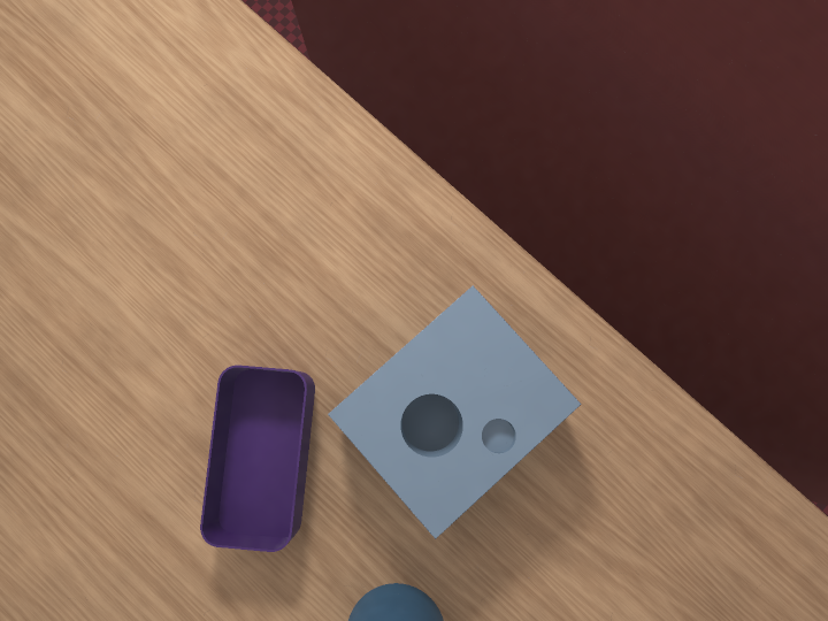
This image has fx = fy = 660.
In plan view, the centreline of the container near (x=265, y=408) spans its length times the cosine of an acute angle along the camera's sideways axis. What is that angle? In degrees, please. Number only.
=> 85
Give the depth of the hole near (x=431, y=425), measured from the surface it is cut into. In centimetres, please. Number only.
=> 5.0
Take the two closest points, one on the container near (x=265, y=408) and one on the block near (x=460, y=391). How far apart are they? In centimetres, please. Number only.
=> 2.3
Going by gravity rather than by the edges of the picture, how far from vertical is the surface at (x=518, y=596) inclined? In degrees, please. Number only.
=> 90
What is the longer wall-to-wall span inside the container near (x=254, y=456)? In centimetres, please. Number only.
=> 14.1
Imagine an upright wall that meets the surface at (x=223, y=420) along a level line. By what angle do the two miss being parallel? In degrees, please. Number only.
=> 0
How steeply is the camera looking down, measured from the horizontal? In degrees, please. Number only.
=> 83
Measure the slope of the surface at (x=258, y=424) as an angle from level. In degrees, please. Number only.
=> 0
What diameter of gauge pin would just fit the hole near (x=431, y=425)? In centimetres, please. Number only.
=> 4.8
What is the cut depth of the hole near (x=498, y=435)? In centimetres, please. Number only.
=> 1.1
